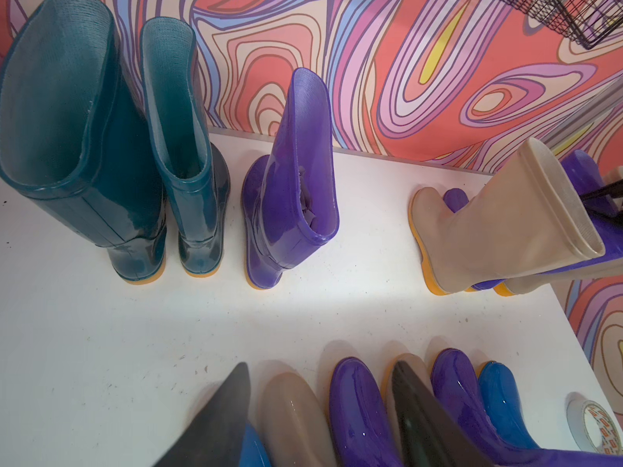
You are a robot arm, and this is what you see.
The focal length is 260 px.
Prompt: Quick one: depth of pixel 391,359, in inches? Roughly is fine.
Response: 17 inches

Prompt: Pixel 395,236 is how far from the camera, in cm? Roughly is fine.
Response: 56 centimetres

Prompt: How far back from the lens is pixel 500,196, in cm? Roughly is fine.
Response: 38 centimetres

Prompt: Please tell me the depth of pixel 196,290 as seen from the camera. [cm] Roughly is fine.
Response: 40 centimetres

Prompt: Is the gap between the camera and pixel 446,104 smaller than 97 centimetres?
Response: Yes

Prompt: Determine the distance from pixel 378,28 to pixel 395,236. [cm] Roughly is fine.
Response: 36 centimetres

